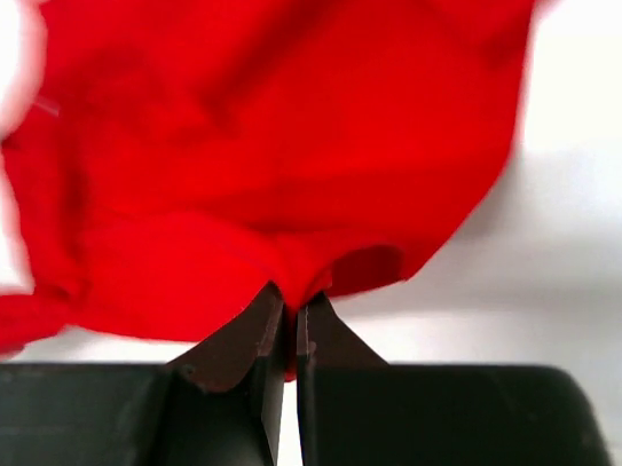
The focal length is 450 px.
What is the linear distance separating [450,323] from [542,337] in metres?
0.060

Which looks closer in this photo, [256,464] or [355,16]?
[256,464]

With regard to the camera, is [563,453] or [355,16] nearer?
[563,453]

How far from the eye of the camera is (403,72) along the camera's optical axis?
0.909 feet

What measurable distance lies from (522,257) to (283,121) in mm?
185

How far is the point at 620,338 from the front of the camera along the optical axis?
27.4 centimetres

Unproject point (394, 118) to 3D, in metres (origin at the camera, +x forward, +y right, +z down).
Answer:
(0.284, 0.053, -0.073)

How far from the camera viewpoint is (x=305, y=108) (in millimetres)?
305

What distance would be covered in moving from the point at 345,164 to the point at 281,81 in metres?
0.072

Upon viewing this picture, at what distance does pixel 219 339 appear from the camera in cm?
9.1

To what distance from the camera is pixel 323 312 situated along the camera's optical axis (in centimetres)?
10.8

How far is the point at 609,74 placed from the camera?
25.1 cm

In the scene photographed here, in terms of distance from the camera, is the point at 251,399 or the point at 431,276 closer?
the point at 251,399

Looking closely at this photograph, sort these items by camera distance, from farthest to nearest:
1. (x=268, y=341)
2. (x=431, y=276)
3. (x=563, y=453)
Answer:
(x=431, y=276) → (x=268, y=341) → (x=563, y=453)

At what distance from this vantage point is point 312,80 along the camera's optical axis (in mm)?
299

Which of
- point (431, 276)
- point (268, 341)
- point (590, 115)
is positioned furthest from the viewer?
point (431, 276)

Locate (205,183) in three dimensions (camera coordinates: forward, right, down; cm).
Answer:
(35.1, -8.2, -3.8)

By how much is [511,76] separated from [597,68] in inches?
1.79

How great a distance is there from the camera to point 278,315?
0.108 metres

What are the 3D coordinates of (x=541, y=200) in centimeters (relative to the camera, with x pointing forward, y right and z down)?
(28.0, 14.5, -2.0)

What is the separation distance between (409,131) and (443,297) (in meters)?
0.123

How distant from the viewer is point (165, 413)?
39 millimetres

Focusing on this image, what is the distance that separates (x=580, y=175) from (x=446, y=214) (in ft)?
0.270
